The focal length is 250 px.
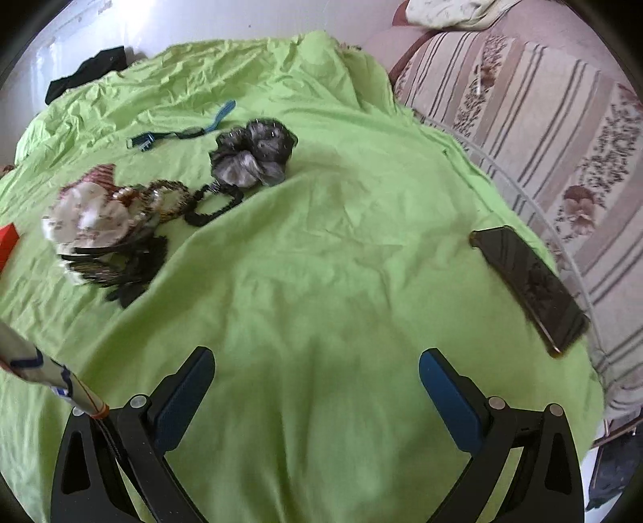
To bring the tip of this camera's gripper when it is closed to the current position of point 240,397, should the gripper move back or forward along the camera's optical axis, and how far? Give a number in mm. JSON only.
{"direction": "back", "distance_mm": 21}

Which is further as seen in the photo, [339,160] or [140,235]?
[339,160]

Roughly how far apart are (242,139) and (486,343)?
277mm

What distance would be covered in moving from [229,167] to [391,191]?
170mm

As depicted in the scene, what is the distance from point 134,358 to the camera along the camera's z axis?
0.109 meters

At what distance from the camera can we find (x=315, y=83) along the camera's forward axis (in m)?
0.357

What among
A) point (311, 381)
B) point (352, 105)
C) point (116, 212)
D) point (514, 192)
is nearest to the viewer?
point (311, 381)

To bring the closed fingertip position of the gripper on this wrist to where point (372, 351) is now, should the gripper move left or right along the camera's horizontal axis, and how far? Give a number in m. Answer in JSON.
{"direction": "right", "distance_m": 0.028}

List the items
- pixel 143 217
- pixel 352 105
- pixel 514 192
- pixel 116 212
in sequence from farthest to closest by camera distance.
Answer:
pixel 352 105 > pixel 514 192 > pixel 143 217 > pixel 116 212

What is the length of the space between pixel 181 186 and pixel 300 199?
131 millimetres

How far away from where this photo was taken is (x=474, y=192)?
284 mm

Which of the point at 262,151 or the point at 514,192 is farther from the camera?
the point at 514,192

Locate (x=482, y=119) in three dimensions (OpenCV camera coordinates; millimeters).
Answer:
(267, -256, 272)

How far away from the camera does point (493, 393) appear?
10.6 centimetres

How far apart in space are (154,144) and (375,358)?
451mm

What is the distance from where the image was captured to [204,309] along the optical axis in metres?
0.142

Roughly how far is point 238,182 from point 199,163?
0.113 meters

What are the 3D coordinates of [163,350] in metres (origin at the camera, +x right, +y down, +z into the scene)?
(-0.089, 0.042, 0.118)

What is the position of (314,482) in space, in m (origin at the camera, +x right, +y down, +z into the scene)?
(-0.002, 0.094, 0.084)

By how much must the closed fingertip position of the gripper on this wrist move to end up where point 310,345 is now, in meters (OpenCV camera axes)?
(-0.005, -0.001, -0.003)

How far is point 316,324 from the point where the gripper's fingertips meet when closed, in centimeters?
1.4

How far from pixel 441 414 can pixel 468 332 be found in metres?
0.080

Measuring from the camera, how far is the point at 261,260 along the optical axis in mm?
172

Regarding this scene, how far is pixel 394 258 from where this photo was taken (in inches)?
7.36

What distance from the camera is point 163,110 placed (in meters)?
0.351

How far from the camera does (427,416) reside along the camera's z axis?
10.3 cm

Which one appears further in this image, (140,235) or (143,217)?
(143,217)
